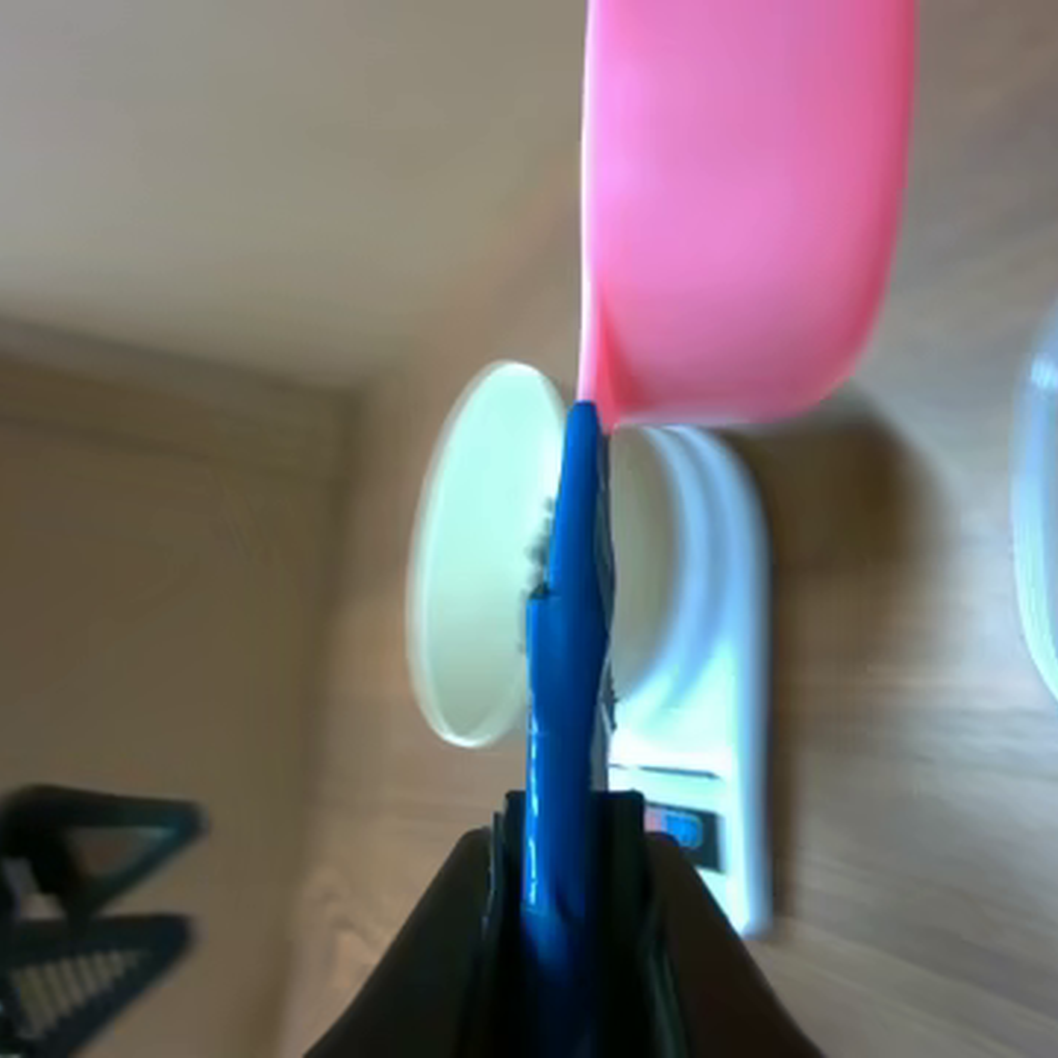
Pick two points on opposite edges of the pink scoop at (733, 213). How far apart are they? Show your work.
Real size ≈ 3.7 cm
Endpoints: (582, 212), (897, 216)
Size in pixels = √((897 − 582)² + (216 − 212)²) = 315 px
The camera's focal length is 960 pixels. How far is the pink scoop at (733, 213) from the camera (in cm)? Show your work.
Depth = focal length × real size ÷ size in pixels = 960 × 3.7 ÷ 315 = 11.3 cm
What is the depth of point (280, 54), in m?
0.602
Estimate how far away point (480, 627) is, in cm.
48.4
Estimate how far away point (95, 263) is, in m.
0.881
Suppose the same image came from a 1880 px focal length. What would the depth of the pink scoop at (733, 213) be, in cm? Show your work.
Depth = focal length × real size ÷ size in pixels = 1880 × 3.7 ÷ 315 = 22.1 cm
